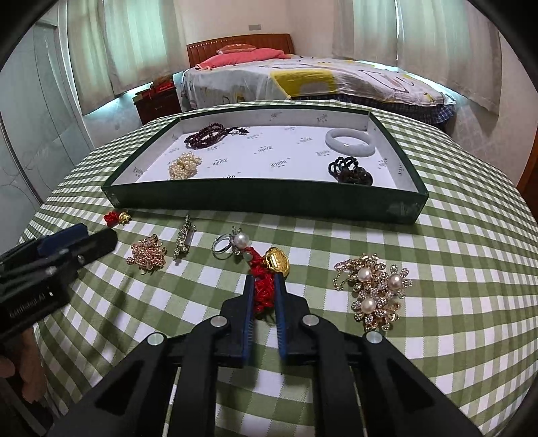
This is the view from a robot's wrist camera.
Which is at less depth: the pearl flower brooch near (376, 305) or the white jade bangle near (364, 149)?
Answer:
the pearl flower brooch
